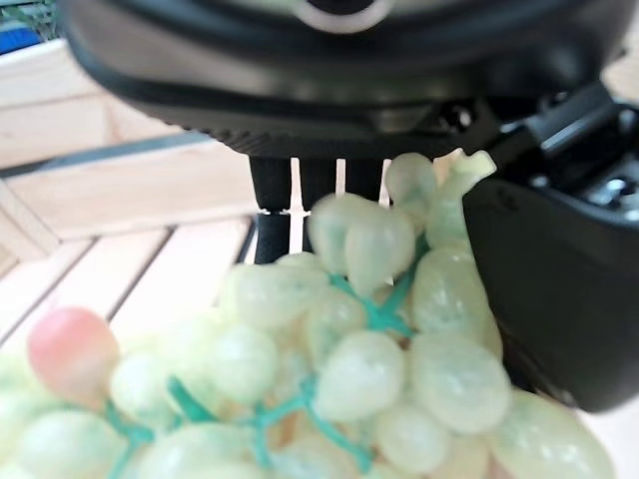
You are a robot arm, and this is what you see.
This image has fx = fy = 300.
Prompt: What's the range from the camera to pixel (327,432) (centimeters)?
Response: 6.9 centimeters

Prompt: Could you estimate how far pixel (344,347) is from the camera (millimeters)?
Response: 72 millimeters

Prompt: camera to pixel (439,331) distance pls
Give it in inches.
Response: 2.9 inches

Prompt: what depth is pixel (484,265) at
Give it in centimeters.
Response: 6.9 centimeters

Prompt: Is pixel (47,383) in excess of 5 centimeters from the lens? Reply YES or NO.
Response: YES

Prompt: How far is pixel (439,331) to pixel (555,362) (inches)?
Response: 1.0 inches

